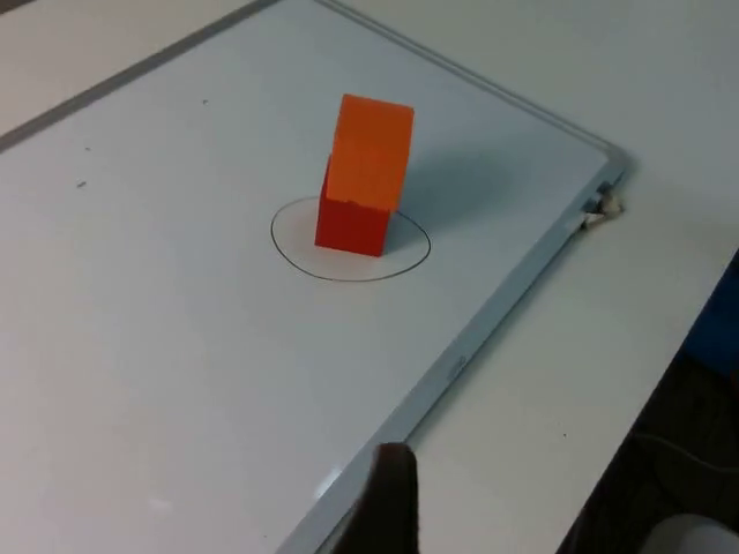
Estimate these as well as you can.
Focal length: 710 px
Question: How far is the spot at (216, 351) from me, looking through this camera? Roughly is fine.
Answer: Somewhere near 0.46 metres.

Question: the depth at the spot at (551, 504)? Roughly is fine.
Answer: About 0.42 metres.

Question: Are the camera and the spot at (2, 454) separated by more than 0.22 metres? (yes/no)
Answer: yes

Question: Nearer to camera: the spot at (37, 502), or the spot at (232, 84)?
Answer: The spot at (37, 502), I think.

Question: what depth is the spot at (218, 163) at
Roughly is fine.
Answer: Maybe 0.57 metres.

